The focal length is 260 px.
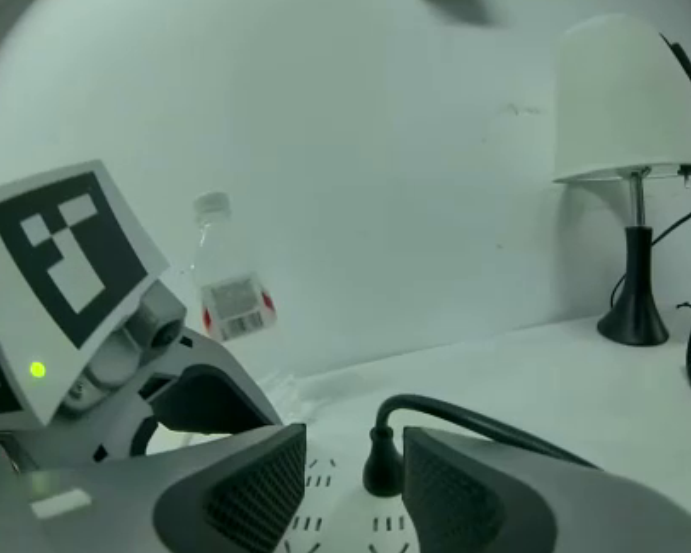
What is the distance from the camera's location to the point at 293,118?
30.9cm

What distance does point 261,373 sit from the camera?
0.688ft

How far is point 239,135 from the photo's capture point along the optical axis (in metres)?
0.316

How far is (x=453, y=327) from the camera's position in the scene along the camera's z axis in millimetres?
324

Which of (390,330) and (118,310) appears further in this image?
(390,330)

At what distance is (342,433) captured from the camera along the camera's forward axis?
0.201m

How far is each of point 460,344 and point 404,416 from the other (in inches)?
6.25

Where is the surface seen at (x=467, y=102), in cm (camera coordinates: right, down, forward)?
(15.6, -23.3, 29.1)

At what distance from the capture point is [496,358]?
26.4cm

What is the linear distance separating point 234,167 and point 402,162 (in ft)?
0.716

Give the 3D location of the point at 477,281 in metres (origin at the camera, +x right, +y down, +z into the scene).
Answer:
(0.173, 0.004, 0.315)

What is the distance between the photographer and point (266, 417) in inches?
6.10

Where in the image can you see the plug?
(382, 461)

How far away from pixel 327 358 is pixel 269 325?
0.492ft

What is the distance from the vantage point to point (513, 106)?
28.5 centimetres

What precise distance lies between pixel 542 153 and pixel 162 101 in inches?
21.89
